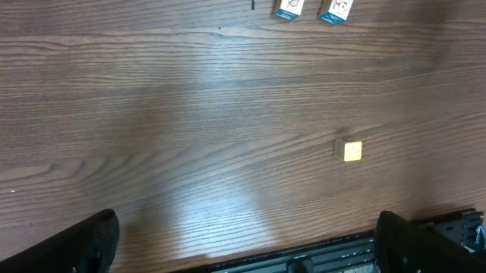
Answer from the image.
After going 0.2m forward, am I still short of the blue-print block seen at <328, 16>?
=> yes
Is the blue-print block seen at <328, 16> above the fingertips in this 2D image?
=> Yes.
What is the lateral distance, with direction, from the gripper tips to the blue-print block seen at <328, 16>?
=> The lateral move that lines the hand up with the blue-print block seen at <328, 16> is 12.0cm right.
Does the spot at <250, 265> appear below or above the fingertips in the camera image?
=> The spot at <250, 265> appears below the fingertips in the camera image.
